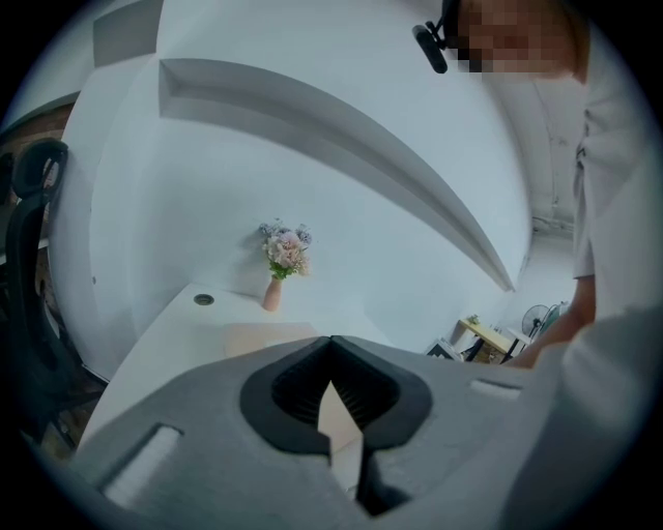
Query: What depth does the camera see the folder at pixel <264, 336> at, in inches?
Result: 16.1 in.
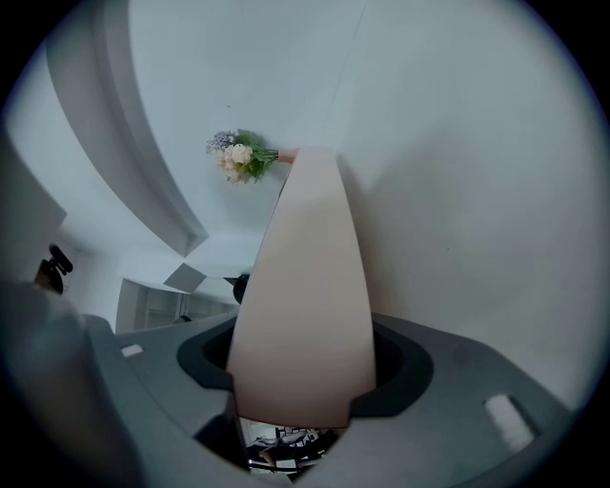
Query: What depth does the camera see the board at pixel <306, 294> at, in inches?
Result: 3.6 in.
